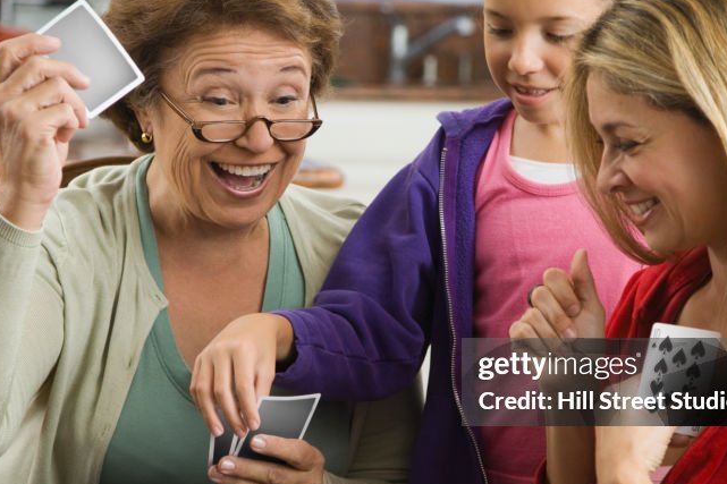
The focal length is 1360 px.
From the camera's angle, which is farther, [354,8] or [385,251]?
[354,8]

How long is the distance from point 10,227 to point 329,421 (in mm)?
556

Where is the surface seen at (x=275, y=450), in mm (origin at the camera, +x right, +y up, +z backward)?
(-107, -253, -1641)

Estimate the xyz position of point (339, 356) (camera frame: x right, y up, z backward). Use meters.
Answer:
(-0.03, -0.15, -1.73)

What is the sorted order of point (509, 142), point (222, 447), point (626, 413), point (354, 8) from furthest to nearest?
1. point (354, 8)
2. point (509, 142)
3. point (222, 447)
4. point (626, 413)

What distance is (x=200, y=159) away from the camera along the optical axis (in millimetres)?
1808

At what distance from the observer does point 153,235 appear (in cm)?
192

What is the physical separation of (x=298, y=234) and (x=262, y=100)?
0.26 metres

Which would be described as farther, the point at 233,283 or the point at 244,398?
the point at 233,283

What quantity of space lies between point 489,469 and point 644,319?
406 mm

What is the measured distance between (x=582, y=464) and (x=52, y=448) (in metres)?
0.73

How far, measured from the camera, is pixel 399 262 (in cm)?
184

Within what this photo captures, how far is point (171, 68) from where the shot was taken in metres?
1.85

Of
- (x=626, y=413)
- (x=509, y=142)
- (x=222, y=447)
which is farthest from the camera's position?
(x=509, y=142)

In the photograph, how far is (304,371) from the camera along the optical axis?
169 centimetres

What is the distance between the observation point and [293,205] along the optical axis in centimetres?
206

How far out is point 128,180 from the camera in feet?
6.48

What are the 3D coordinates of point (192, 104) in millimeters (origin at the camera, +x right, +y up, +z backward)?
(-230, 184, -1819)

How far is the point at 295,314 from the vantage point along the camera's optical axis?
1.74 meters

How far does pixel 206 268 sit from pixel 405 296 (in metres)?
0.30

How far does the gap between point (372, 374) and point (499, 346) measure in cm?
18

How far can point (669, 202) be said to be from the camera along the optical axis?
4.71 feet

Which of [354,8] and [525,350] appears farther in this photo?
[354,8]
